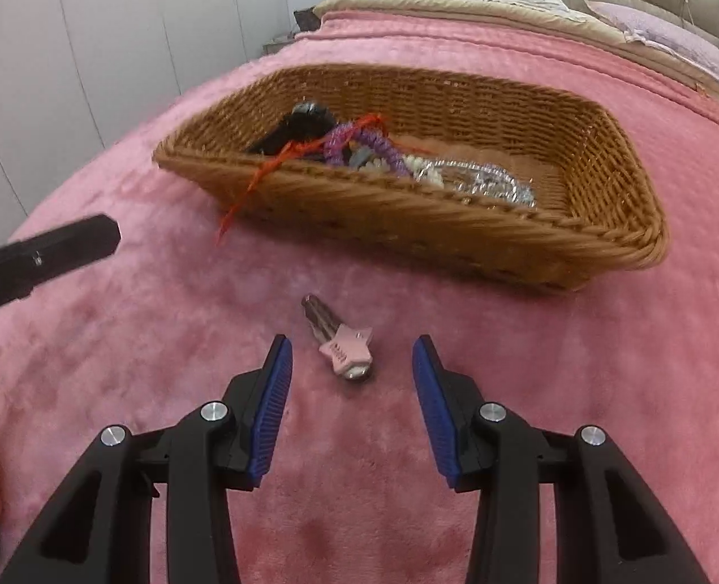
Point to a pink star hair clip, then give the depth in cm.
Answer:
(342, 345), 14.5 cm

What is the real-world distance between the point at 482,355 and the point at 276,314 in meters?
0.098

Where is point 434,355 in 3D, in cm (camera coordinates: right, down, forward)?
(2.3, 2.0, 10.7)

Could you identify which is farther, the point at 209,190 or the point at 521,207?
the point at 209,190

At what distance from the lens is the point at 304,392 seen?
0.459 ft

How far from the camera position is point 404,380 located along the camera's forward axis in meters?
0.141

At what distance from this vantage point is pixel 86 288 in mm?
182

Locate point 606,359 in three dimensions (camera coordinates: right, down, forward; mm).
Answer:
(118, 35, 135)

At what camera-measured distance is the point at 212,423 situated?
2.89 inches

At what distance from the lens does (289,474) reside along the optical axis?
0.117m

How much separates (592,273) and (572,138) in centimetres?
14.8

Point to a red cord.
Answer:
(252, 186)

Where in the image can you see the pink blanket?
(639, 404)

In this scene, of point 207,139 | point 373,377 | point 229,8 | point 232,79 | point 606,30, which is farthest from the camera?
point 229,8

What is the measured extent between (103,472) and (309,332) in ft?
0.371

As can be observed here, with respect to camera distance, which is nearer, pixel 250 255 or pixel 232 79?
pixel 250 255

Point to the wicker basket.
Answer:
[611,229]

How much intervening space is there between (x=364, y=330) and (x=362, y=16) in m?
1.075

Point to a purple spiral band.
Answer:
(376, 150)

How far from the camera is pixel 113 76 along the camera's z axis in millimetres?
760

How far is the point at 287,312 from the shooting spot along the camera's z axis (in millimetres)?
167

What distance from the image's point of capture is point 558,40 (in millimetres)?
685
